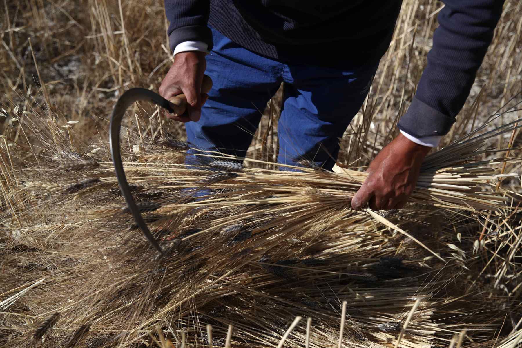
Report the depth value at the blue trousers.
The camera is 50.2 inches from the blue trousers.
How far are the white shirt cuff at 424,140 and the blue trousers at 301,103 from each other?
About 13.1 inches apart.
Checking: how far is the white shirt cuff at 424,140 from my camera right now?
Roughly 40.3 inches.
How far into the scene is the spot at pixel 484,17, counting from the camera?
It's 37.2 inches away.
